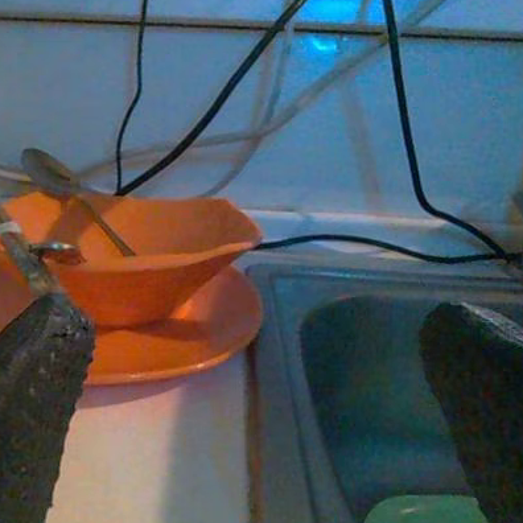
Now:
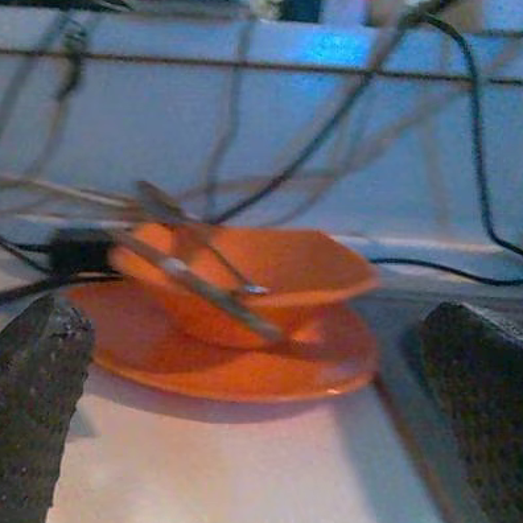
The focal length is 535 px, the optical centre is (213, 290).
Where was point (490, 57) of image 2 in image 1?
[415, 6]
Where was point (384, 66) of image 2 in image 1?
[301, 20]
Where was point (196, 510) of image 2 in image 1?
out of view
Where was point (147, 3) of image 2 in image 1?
out of view
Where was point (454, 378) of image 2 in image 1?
on the gripper
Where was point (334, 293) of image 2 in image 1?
[188, 256]
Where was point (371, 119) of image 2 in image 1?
[289, 79]
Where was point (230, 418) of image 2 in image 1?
hidden
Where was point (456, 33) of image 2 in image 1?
out of view
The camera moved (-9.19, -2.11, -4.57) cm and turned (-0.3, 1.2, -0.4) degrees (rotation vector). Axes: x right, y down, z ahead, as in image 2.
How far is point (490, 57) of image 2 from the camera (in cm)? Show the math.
In image 1: (415, 6)
Lens distortion: small
With the camera's turn undone = (415, 6) rotated by (0.3, -1.2, 0.4) degrees = (405, 6)
Shift in x = 405 − 490 = -85 px
Pixels from centre = 405 − 213 = 192 px
Depth = (focal length × move right − pixels from centre × move ahead) ÷ shift = (535 × (-9.19) − 192 × (-4.57)) ÷ (-85) = (-4916.65 − (-877.44)) ÷ (-85) = -4039.21 ÷ (-85) = 47.5 cm
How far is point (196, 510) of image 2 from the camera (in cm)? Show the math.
In image 1: out of view, so can't triangulate
Depth ≈ 22.9 cm
